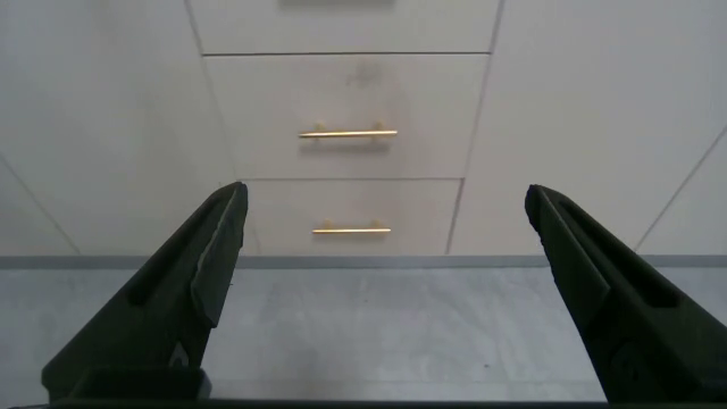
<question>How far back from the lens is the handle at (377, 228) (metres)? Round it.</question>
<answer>0.70</answer>
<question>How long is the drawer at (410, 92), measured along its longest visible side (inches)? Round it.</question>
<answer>15</answer>
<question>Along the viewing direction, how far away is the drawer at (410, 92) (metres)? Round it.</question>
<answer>0.53</answer>
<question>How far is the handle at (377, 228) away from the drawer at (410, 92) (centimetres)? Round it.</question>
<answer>27</answer>
